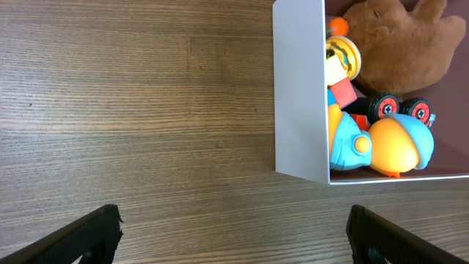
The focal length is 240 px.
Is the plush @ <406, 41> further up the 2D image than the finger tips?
Yes.
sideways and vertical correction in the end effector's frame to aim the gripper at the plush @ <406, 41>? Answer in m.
Right: 0.164 metres, up: 0.052 metres.
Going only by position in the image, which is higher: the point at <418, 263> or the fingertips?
The fingertips.
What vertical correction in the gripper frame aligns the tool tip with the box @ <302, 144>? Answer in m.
Down: 0.026 metres.
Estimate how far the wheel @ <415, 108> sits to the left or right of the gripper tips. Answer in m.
Right: 0.179 metres.
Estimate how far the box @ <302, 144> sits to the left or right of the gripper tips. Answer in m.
Right: 0.058 metres.
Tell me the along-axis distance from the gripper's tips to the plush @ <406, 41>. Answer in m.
About 0.170 metres.
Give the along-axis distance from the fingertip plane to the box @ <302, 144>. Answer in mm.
About 108 millimetres.
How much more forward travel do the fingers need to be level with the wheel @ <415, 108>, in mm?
About 150 millimetres.
